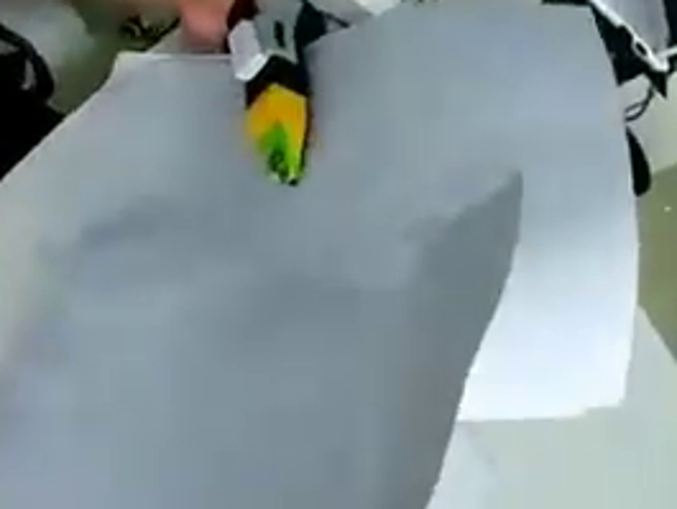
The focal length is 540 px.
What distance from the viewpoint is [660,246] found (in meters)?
2.366

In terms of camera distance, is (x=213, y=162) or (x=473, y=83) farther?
(x=213, y=162)

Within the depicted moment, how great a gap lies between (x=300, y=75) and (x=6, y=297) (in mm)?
195

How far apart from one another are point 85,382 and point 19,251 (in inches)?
3.24

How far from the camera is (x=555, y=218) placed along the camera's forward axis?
0.195m

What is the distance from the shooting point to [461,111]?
0.230 metres

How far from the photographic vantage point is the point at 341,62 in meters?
0.272

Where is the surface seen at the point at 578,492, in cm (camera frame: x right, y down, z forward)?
(22.4, 21.6, 42.9)

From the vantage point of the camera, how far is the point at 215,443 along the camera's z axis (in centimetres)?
27.2

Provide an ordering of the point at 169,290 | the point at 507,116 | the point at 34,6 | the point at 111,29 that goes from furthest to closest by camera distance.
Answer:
the point at 111,29 → the point at 34,6 → the point at 169,290 → the point at 507,116

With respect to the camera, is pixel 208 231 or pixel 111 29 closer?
pixel 208 231

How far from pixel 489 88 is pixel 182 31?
22.7cm

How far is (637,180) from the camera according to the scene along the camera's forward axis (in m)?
1.685

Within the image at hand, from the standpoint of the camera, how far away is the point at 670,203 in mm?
2584

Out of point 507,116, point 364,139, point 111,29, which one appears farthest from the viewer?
point 111,29

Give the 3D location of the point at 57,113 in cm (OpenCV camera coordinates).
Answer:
(-26.3, -14.0, 44.8)

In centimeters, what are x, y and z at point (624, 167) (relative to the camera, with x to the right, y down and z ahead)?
(11.0, -3.7, 18.7)

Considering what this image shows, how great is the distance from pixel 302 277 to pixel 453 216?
0.080 m

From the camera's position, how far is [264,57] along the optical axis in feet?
0.822

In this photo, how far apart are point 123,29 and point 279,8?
3.419 feet

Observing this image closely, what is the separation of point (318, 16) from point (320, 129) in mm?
79

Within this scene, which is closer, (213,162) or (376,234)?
(376,234)

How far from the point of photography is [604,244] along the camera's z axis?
18.5cm
